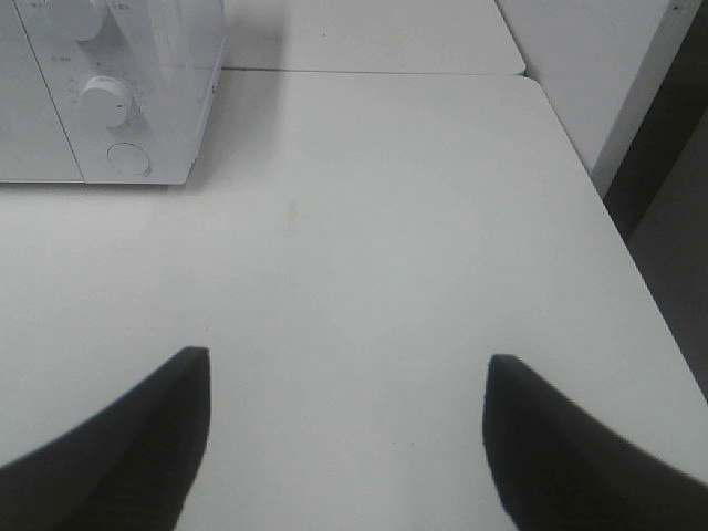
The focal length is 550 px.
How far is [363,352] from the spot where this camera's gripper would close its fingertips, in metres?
0.303

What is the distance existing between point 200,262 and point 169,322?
64mm

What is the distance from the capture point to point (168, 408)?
88 millimetres

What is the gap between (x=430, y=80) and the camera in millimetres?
706

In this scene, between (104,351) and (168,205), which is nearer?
(104,351)

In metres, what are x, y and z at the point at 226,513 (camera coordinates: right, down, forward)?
(-0.077, 0.162, 0.337)

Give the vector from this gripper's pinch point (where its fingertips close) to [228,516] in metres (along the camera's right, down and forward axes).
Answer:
(-0.076, 0.132, 0.216)

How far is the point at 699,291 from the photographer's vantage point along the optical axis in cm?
107.9

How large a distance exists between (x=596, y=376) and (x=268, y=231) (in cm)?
29.6

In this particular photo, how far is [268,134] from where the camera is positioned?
611mm

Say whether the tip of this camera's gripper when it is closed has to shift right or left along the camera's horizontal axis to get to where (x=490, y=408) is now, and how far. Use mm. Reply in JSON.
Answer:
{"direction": "right", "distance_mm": 28}

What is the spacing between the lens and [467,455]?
1.204 feet

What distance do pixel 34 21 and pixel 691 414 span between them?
0.549 m

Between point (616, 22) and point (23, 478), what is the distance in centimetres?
60.9

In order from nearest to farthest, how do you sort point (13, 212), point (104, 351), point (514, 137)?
point (104, 351)
point (13, 212)
point (514, 137)

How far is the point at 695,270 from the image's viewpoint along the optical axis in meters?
1.085

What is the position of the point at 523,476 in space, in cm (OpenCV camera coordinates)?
(3.0, 4.1, 10.0)

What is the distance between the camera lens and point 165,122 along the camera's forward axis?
1.545 ft

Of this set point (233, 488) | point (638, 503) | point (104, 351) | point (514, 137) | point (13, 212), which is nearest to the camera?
point (638, 503)

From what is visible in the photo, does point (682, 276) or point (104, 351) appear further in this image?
point (682, 276)

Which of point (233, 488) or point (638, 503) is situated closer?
point (638, 503)

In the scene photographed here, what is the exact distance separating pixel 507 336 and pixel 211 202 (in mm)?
295

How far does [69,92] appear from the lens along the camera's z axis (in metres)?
0.447

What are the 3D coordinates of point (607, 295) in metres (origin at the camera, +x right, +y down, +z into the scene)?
(0.214, 0.042, 0.470)

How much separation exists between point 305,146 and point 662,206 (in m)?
0.901

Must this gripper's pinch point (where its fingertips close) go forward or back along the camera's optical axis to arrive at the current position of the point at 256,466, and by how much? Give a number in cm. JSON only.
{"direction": "forward", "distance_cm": 23.7}

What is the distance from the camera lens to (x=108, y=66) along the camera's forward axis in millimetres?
432
